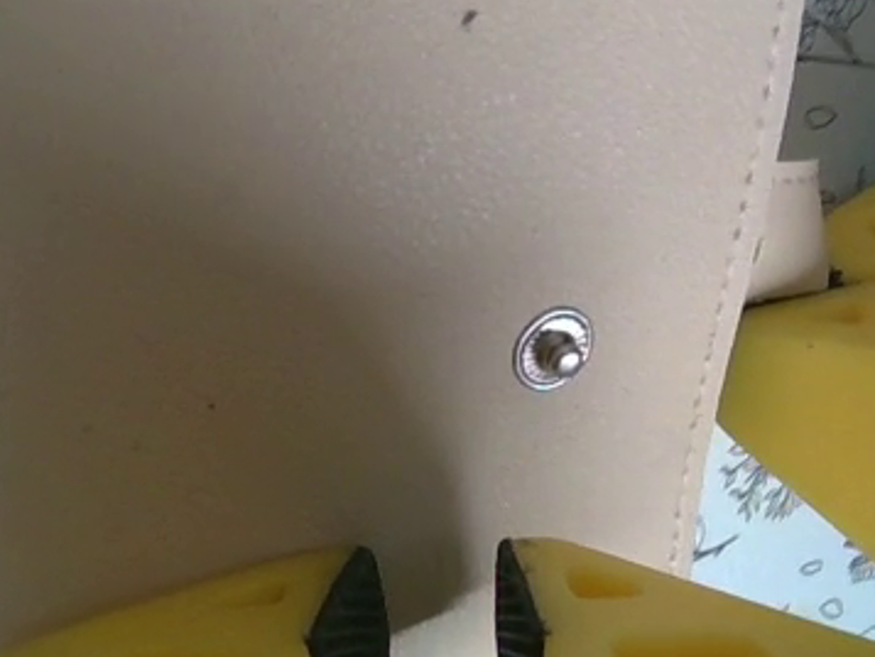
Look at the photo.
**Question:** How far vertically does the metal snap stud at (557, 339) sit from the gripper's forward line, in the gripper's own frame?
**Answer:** up: 2.2 cm

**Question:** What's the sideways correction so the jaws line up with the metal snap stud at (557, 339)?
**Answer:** right: 1.2 cm

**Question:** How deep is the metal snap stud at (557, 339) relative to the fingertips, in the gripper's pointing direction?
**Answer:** 0.9 cm

